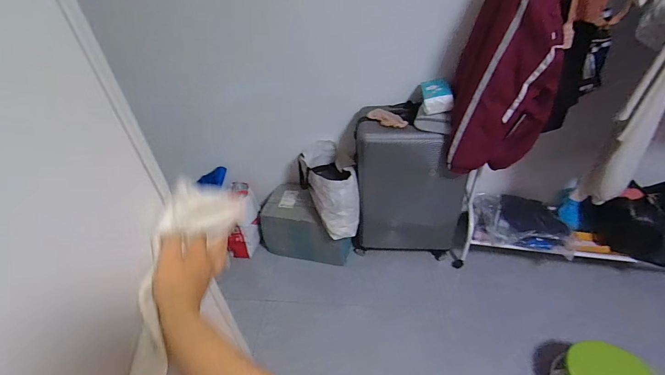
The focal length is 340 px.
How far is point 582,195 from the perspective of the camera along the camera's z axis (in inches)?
58.72

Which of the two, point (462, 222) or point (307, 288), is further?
point (307, 288)

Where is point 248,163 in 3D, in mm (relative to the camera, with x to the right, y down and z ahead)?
(-490, -137, 1965)

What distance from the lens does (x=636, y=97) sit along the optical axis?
41.96 inches

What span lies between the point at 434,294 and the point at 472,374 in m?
0.417

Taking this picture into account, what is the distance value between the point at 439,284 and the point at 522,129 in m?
1.017

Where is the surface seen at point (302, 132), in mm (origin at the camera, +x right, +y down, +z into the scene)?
(-175, -322, 1970)

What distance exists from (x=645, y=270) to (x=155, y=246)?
7.351 ft

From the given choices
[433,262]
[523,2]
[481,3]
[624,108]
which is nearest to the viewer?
[523,2]

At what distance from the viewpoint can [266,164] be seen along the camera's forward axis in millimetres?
1973

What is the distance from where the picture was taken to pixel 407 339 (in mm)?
1916

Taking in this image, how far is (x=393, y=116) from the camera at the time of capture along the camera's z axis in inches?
54.96

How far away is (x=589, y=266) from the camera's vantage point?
1774 mm

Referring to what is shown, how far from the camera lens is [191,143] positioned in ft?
6.396

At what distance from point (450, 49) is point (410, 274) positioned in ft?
3.987

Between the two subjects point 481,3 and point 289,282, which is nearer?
point 481,3

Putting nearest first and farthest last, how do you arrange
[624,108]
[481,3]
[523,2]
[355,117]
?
[523,2]
[624,108]
[481,3]
[355,117]

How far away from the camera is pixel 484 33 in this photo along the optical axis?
1.162 meters

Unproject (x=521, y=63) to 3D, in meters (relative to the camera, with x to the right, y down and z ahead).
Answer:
(0.588, -0.384, 1.050)

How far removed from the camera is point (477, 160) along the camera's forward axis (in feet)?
4.461

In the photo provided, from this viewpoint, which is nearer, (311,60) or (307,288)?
(311,60)

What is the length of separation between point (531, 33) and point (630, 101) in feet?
1.356

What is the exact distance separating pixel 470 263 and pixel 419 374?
67.2 centimetres
